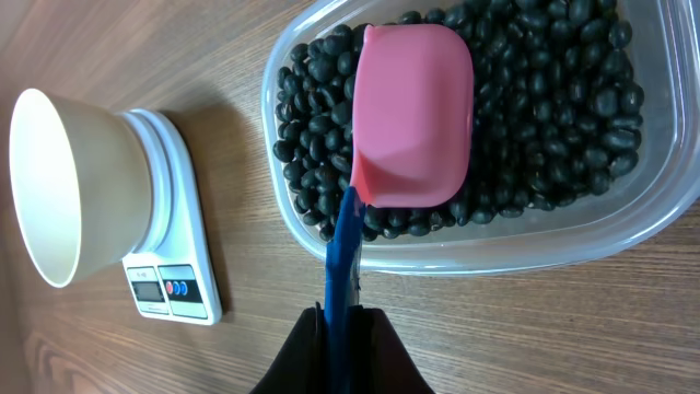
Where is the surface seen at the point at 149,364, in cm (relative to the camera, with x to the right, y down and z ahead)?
(-25.3, 21.6, 45.1)

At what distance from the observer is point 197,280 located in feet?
1.06

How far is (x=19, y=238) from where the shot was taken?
2.419 ft

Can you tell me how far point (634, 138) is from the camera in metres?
0.12

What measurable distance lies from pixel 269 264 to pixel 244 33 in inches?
7.41

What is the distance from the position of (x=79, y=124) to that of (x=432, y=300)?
0.28 meters

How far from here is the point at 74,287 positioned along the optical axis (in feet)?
1.90

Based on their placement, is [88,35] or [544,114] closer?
[544,114]

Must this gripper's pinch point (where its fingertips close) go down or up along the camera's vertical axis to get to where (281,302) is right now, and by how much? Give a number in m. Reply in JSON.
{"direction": "down", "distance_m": 0.053}

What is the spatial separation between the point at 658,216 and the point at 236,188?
28.0cm

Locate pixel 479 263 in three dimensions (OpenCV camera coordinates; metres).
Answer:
(0.048, 0.024, 0.126)

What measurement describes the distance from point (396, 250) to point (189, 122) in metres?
0.27

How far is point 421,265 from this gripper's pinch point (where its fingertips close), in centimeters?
5.3

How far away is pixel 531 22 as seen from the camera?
138 mm

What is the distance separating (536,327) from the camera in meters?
0.18

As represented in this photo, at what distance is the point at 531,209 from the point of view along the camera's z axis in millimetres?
150

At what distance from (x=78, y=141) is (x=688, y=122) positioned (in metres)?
0.33

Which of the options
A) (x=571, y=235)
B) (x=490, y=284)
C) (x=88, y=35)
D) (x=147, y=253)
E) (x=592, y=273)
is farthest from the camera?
(x=88, y=35)

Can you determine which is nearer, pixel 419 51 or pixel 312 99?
pixel 419 51

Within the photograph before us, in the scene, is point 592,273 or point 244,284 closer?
point 592,273

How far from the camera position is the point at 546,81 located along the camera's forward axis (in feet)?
0.47

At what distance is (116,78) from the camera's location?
413mm

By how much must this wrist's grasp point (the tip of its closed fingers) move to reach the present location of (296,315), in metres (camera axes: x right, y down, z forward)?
(-0.039, 0.061, 0.189)

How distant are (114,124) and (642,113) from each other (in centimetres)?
34.8

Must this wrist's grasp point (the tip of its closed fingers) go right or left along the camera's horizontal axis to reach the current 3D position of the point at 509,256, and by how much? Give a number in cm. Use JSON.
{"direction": "right", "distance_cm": 5.6}

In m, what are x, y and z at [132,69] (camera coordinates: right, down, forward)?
(-0.236, -0.140, 0.389)

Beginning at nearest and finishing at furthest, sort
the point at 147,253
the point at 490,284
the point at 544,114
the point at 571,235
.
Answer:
the point at 571,235
the point at 544,114
the point at 490,284
the point at 147,253
